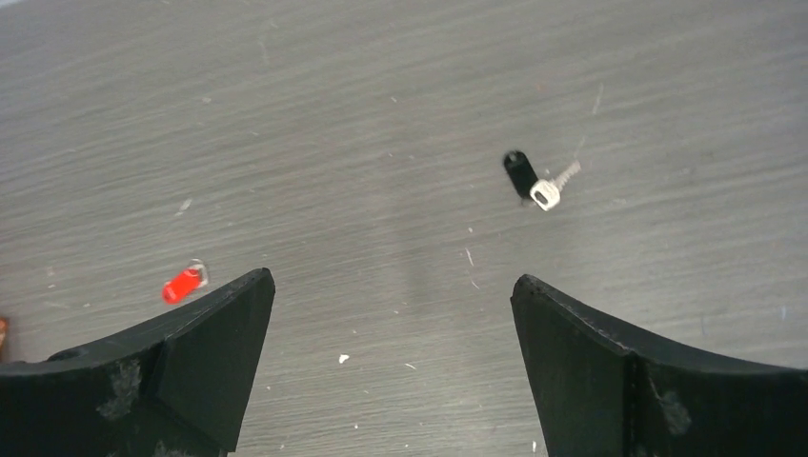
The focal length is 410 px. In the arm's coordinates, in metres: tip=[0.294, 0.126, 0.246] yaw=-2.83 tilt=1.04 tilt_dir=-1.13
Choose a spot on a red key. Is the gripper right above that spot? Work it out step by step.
Red key: pixel (191, 280)
Spot straight below the gripper: (452, 290)
Gap right in the image ≈ -0.271 m
Gap up in the image ≈ 0.013 m
Image right, in the arm's axes = (cos(yaw), sin(yaw)) = (cos(-2.83), sin(-2.83)) = (-0.952, -0.307)
Image up, in the arm's axes = (-sin(yaw), cos(yaw)) = (0.307, -0.952)
Move = gap right × image right + gap up × image up = -0.271 × (-0.952, -0.307) + 0.013 × (0.307, -0.952) = (0.262, 0.071) m
New position = tip + move = (0.294, 0.126) + (0.262, 0.071) = (0.556, 0.197) m
Length of the move = √(0.262² + 0.071²) = 0.271 m
Lined up (within 0.02 m)? 0.271 ≥ 0.02, so no
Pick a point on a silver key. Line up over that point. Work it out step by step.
Silver key: pixel (545, 190)
Spot straight below the gripper: (452, 290)
Gap right in the image ≈ 0.087 m
Gap up in the image ≈ 0.090 m
Image right, in the arm's axes = (cos(yaw), sin(yaw)) = (cos(-2.83), sin(-2.83)) = (-0.952, -0.307)
Image up, in the arm's axes = (-sin(yaw), cos(yaw)) = (0.307, -0.952)
Move = gap right × image right + gap up × image up = 0.087 × (-0.952, -0.307) + 0.090 × (0.307, -0.952) = (-0.055, -0.112) m
New position = tip + move = (0.294, 0.126) + (-0.055, -0.112) = (0.239, 0.014) m
Length of the move = √((-0.055)² + (-0.112)²) = 0.125 m
Lined up before the move (within 0.02 m)? 0.125 ≥ 0.02, so no
